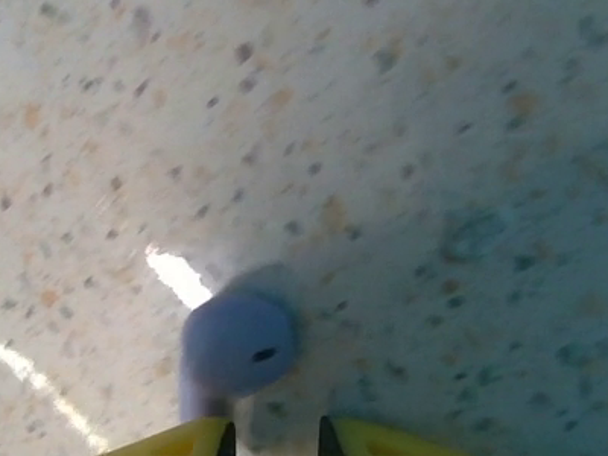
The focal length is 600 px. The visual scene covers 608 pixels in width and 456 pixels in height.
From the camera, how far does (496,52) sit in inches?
3.00

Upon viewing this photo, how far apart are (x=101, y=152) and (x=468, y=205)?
5.7 centimetres

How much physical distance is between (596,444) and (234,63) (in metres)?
0.073

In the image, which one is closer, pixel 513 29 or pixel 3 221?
pixel 513 29

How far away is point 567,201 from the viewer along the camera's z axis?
7.8cm

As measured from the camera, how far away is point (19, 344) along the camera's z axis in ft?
0.353

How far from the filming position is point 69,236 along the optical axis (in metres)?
0.099

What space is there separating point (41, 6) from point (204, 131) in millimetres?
34

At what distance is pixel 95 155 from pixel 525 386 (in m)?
0.074

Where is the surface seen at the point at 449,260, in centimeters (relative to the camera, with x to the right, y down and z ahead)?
(2.0, 0.4, 8.3)

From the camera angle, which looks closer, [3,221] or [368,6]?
[368,6]

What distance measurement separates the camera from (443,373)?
8.7cm

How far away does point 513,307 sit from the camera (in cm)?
8.2

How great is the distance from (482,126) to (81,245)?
6.6 centimetres

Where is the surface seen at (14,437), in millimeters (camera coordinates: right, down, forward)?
(-57, 41, 113)

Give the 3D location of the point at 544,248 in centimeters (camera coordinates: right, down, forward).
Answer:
(3.1, 0.3, 8.0)

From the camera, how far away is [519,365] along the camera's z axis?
84mm

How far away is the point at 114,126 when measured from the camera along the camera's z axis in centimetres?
9.3

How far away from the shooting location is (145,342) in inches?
3.93

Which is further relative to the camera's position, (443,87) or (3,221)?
(3,221)
